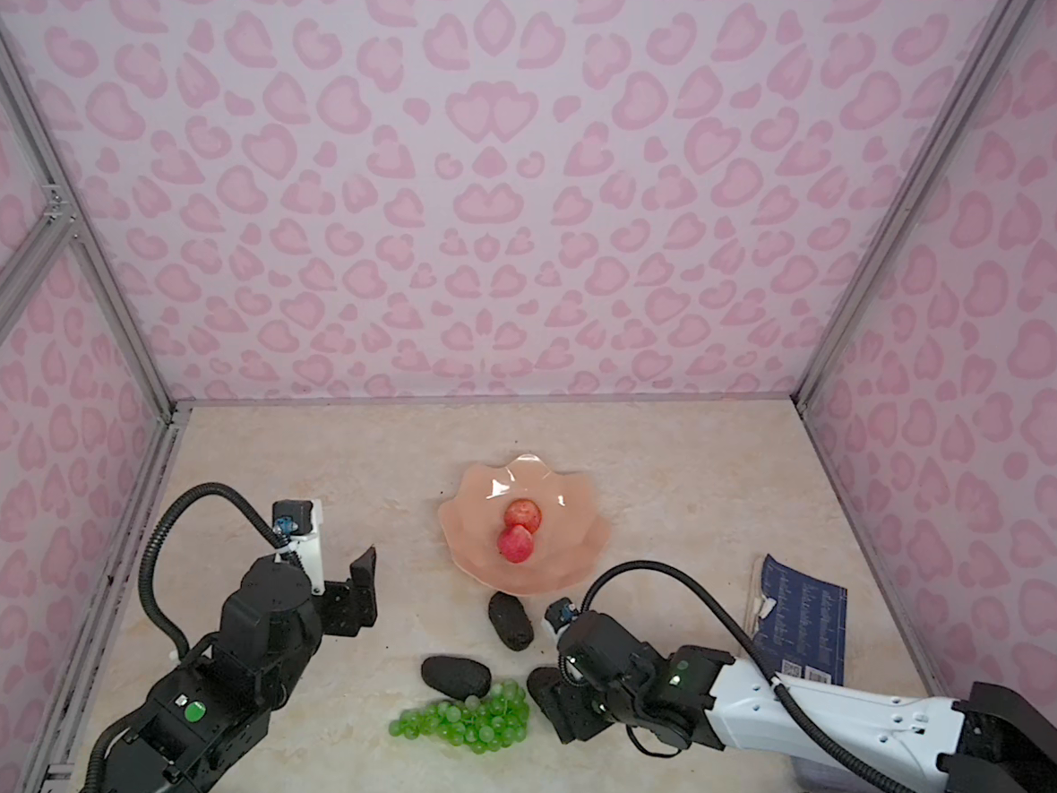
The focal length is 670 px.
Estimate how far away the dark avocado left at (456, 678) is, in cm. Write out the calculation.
Edges: (421, 669), (491, 686)
True span ≈ 9.4 cm
Apparent span = sqrt((491 - 421)^2 + (686 - 669)^2) = 72 px
Distance = focal length * true span / apparent span = 670 * 9.4 / 72 = 87.5 cm
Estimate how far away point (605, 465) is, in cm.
114.2
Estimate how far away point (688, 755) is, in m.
0.847
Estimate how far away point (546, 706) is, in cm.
76.4
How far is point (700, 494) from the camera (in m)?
1.097
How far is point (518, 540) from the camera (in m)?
0.974
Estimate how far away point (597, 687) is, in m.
0.681
